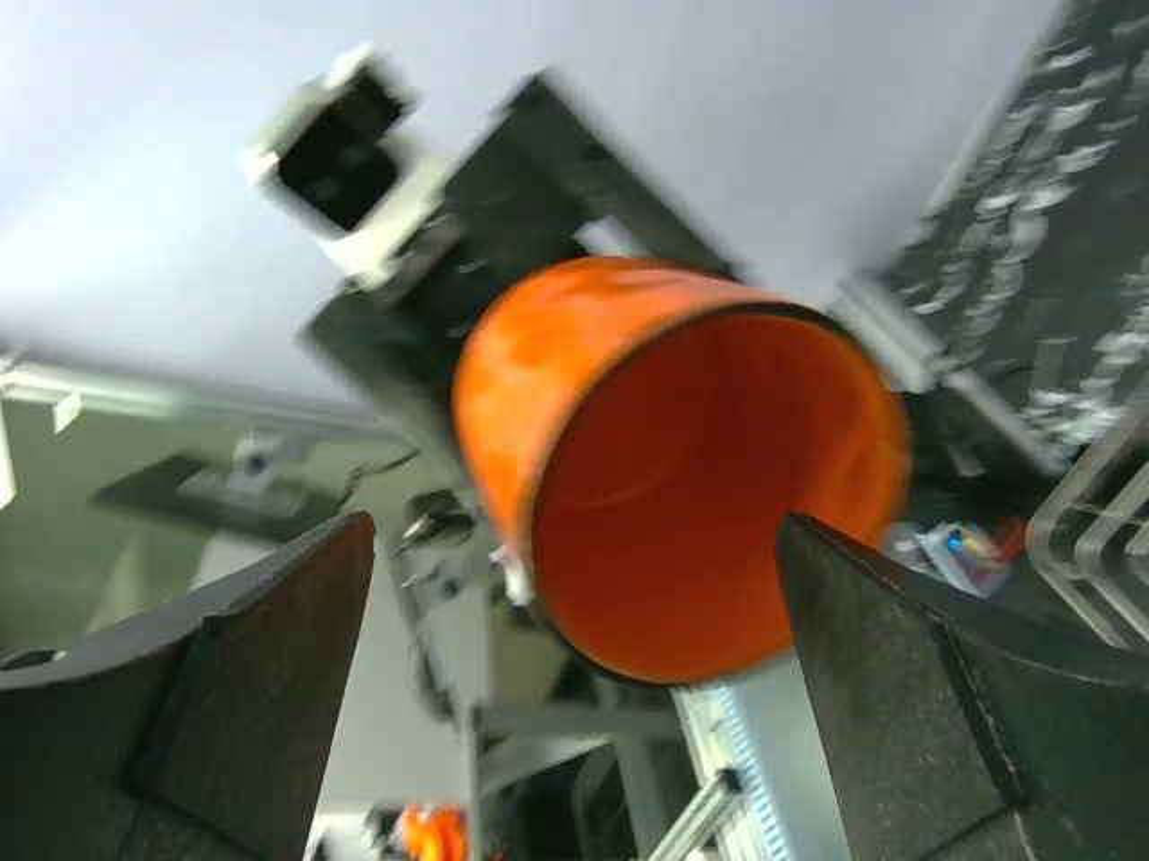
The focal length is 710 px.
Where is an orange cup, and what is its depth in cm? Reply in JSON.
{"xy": [652, 408], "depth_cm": 19.5}
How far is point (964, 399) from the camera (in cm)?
58.2
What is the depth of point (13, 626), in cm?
296.3
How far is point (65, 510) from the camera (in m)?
2.660
